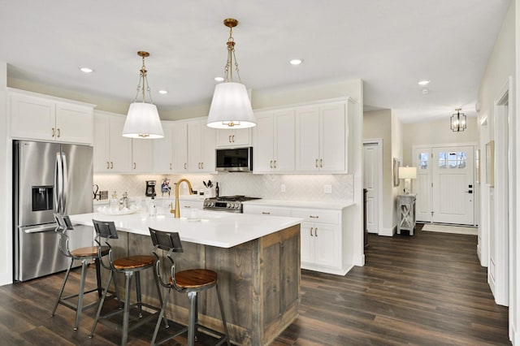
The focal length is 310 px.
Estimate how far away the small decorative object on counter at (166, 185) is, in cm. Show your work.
Opposite edges: (166, 177), (165, 195)
Actual size ≈ 36.3 cm
Apparent size = √((166 - 165)² + (195 - 177)²) = 18 px
Distance from the camera = focal length · actual size / apparent size = 310 · 36.3 / 18 = 625.2 cm
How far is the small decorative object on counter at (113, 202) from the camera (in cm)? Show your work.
Opposite edges: (114, 190), (115, 211)
Actual size ≈ 24.3 cm
Apparent size = √((115 - 114)² + (211 - 190)²) = 21 px
Distance from the camera = focal length · actual size / apparent size = 310 · 24.3 / 21 = 358.7 cm
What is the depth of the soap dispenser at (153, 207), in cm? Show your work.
Opposite edges: (152, 196), (152, 216)
Actual size ≈ 20.3 cm
Apparent size = 216 - 196 = 20 px
Distance from the camera = focal length · actual size / apparent size = 310 · 20.3 / 20 = 314.6 cm
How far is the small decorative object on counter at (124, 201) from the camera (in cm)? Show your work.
Opposite edges: (125, 191), (125, 208)
Actual size ≈ 18.6 cm
Apparent size = 208 - 191 = 17 px
Distance from the camera = focal length · actual size / apparent size = 310 · 18.6 / 17 = 339.2 cm
